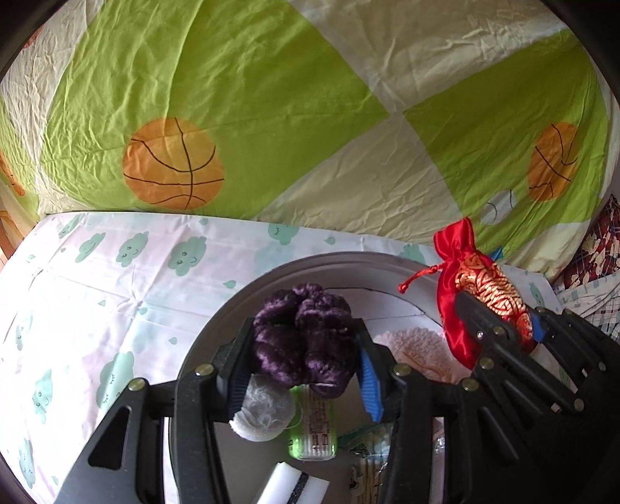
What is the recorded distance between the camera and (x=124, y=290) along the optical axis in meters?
0.22

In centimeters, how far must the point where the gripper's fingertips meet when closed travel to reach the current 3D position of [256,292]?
5.5

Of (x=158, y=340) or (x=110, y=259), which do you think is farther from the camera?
(x=110, y=259)

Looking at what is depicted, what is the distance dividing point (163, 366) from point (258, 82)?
271mm

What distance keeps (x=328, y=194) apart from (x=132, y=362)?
0.29 m

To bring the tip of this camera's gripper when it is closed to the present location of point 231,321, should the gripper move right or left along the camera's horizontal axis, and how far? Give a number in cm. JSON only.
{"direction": "left", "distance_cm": 4.9}

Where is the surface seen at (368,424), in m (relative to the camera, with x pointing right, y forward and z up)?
(0.046, 0.137, -0.113)

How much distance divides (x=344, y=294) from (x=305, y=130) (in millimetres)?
172

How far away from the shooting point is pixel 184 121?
19.2 cm

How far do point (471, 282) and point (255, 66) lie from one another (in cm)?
24.3

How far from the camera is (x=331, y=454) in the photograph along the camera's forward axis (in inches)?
3.86

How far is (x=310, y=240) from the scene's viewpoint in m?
0.30

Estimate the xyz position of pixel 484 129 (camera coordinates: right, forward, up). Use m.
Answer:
(0.225, 0.192, 0.169)

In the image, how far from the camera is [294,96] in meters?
0.18

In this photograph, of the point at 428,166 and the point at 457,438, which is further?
the point at 428,166

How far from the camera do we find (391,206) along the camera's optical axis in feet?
0.99

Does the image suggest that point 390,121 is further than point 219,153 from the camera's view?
No

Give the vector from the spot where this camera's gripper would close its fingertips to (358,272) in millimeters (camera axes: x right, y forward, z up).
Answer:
(52, 85, 28)

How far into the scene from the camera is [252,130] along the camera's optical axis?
21.2 cm

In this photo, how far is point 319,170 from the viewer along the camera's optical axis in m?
0.26

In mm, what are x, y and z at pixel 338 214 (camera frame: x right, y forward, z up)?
(49, 319, 70)

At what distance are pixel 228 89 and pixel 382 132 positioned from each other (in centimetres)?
16.5

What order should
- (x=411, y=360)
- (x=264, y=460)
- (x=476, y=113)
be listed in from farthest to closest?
(x=476, y=113) > (x=411, y=360) > (x=264, y=460)

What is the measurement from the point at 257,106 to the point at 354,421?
0.28 metres

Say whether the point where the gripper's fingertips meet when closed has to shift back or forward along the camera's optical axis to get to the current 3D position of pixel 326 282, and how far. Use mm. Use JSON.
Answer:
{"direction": "forward", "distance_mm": 88}

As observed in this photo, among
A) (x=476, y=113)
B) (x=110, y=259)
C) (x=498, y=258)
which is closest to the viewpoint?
(x=476, y=113)

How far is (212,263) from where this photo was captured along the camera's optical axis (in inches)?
10.42
